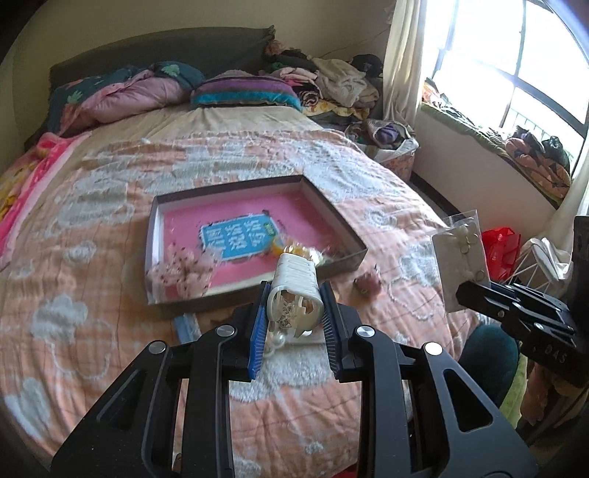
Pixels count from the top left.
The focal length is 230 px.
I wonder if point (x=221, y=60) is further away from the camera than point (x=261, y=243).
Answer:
Yes.
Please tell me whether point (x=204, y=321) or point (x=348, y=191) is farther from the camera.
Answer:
Point (x=348, y=191).
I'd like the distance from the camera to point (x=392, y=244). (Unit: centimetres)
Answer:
39.6 centimeters.
